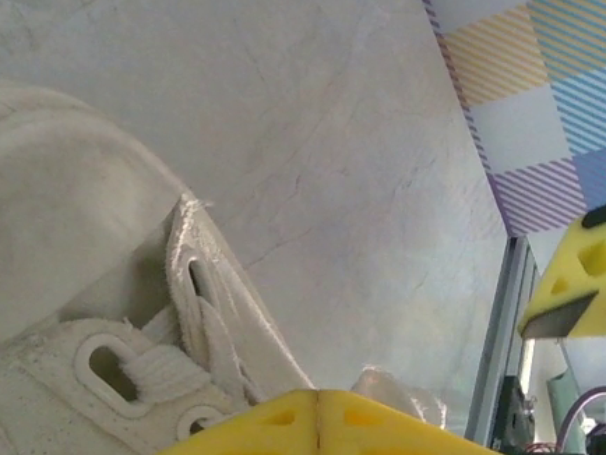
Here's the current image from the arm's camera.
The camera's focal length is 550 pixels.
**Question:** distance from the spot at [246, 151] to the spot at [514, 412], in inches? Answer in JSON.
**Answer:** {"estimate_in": 14.9}

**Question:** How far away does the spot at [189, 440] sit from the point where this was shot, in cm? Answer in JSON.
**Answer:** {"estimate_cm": 7.4}

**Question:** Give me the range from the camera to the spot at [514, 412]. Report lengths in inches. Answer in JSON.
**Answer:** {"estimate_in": 19.4}

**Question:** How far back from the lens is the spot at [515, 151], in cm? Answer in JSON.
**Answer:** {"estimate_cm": 61.6}

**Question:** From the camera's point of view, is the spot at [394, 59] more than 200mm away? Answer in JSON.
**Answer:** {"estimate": true}

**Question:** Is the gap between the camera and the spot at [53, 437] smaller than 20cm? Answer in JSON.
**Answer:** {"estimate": true}

